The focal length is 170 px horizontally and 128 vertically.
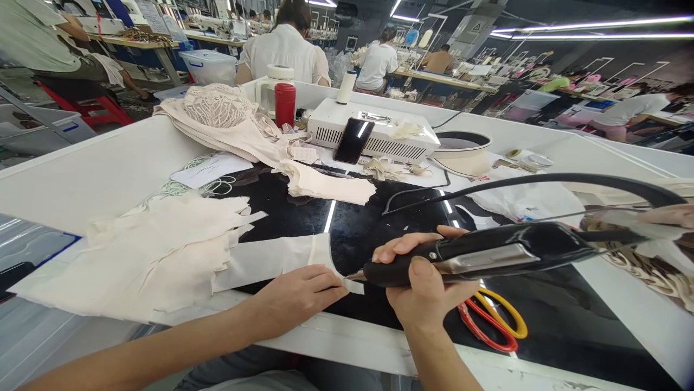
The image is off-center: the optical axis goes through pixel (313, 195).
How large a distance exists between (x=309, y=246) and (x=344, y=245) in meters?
0.070

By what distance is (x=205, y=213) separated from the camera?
29.1cm

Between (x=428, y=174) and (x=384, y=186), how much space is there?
7.36 inches

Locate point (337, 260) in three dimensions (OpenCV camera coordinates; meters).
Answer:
(0.042, 0.153, 0.296)

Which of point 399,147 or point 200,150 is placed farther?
point 399,147

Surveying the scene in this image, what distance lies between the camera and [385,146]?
0.520 m

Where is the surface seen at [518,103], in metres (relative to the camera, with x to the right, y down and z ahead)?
(4.409, -2.617, 3.605)

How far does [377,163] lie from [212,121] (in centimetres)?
44.2

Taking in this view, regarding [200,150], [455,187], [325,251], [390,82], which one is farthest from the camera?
[390,82]

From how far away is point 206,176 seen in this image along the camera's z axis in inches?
15.34

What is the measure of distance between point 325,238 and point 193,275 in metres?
0.216

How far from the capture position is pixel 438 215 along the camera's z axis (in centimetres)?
41.6

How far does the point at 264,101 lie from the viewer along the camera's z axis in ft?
2.111

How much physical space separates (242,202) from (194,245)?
0.415 ft

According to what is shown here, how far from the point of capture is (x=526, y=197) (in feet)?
1.352

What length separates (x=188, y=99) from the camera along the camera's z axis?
0.335 metres

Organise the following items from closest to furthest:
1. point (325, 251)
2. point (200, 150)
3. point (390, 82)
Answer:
point (325, 251)
point (200, 150)
point (390, 82)

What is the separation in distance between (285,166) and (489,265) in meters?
0.399

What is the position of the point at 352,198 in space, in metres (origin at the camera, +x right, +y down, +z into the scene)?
(0.095, 0.012, 0.407)

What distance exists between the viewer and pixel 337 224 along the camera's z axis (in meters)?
0.348

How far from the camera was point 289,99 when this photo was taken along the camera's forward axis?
1.724ft

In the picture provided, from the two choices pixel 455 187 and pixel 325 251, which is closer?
pixel 325 251
